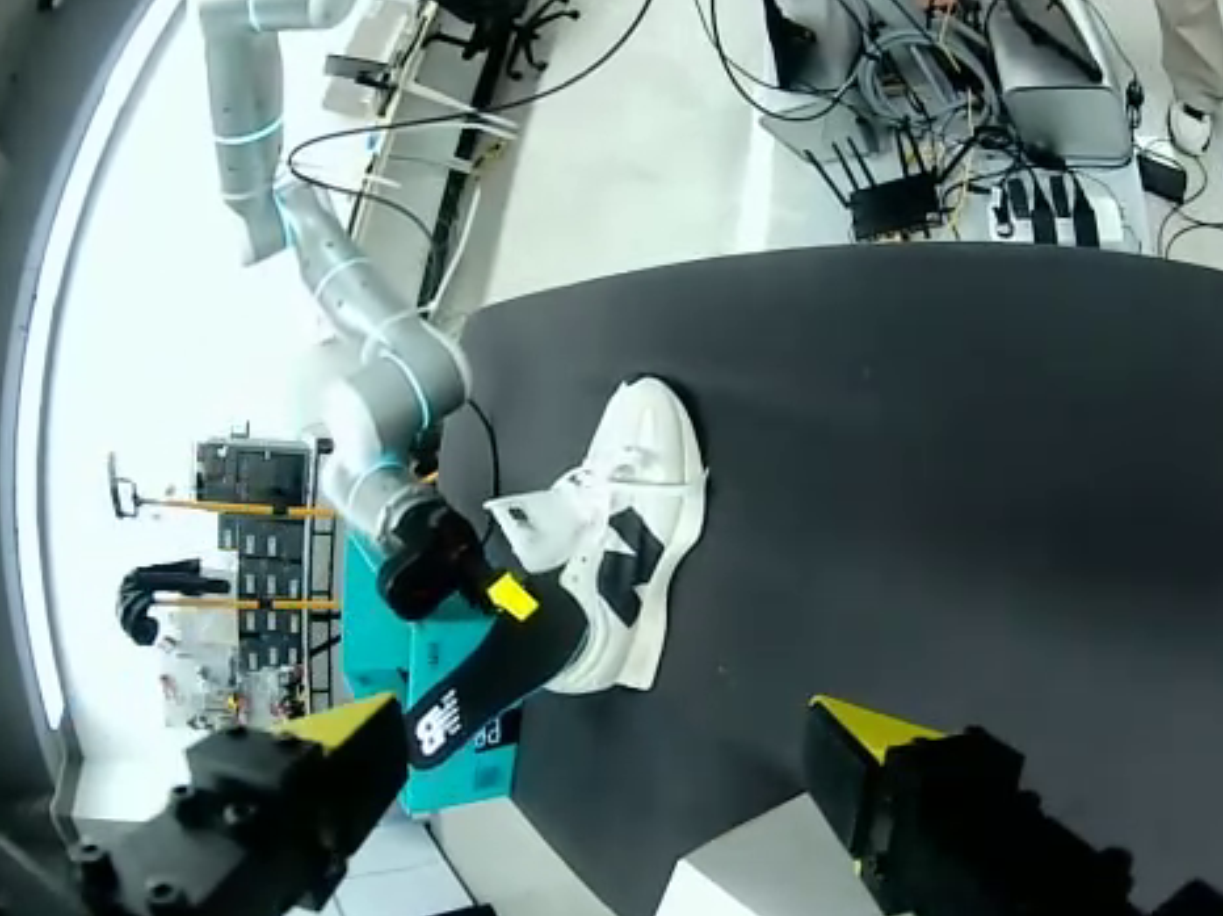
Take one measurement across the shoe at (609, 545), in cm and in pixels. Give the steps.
True size ≈ 15.1 cm
Edge pixels: (531, 572), (705, 512)
Size in the image = √((705 − 531)² + (572 − 512)²) = 184 px
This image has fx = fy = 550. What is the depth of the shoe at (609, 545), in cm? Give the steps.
Depth = focal length × true size / size in the image = 550 × 15.1 / 184 = 45.1 cm
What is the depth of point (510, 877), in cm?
223.9
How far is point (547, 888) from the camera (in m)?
1.983
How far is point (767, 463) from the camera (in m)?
0.412
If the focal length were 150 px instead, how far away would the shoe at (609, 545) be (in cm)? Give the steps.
Depth = focal length × true size / size in the image = 150 × 15.1 / 184 = 12.3 cm
